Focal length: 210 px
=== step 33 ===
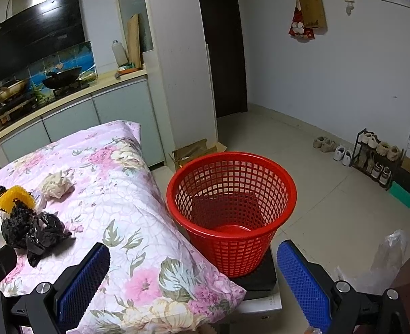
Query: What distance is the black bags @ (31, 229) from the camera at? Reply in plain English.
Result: 8.5 inches or so.
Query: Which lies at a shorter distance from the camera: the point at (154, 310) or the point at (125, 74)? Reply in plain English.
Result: The point at (154, 310) is closer.
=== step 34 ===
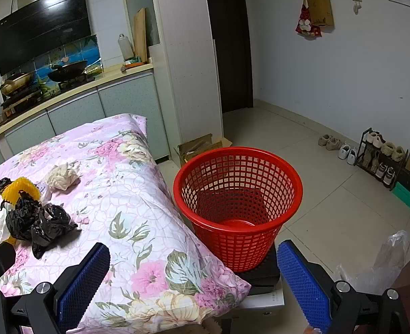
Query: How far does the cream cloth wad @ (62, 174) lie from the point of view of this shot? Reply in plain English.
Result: Roughly 12.1 inches.
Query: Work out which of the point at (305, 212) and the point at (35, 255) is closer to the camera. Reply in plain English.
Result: The point at (35, 255), I think.
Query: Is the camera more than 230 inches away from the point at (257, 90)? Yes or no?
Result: No.
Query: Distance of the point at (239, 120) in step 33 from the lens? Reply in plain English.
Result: It's about 90.9 inches away.
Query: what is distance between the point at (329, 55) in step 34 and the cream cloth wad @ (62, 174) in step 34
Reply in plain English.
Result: The distance is about 79.5 inches.
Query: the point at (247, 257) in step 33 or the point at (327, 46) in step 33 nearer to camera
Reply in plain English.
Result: It's the point at (247, 257) in step 33.
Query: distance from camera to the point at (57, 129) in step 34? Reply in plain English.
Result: It's 42.1 inches away.
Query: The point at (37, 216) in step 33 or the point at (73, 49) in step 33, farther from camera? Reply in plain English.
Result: The more distant is the point at (73, 49) in step 33.
